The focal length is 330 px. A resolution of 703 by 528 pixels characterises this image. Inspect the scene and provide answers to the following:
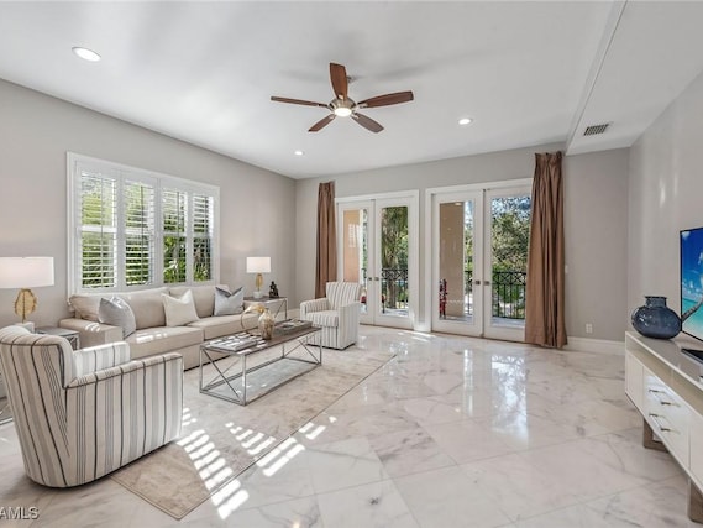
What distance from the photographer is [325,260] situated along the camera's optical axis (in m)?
6.43

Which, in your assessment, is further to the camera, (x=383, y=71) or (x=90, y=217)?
(x=90, y=217)

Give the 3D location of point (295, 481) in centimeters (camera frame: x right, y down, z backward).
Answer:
(-31, 123, -188)

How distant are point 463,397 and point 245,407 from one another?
193cm

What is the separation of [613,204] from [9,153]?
6.70 metres

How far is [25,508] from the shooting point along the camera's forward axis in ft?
5.43

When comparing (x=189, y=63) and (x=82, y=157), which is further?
(x=82, y=157)

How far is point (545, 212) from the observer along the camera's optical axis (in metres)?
4.64

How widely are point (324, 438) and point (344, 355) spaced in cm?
193

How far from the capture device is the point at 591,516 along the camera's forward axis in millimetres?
1652

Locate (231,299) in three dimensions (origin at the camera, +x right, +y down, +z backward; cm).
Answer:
(-168, 50, -467)

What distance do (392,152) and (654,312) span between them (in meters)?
3.73

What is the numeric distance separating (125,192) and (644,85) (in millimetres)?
5328

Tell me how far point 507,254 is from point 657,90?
2575mm

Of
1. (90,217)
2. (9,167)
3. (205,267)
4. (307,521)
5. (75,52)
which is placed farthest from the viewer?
(205,267)

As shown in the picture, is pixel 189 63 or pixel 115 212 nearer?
pixel 189 63

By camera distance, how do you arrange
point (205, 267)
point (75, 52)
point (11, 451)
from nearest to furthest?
1. point (11, 451)
2. point (75, 52)
3. point (205, 267)

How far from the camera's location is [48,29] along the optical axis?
235 centimetres

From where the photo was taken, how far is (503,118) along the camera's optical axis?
384cm

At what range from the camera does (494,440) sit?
2326 mm

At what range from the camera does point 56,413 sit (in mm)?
1711

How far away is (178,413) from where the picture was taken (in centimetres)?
224

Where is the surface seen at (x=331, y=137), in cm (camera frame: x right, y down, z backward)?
(-26, -169, -445)
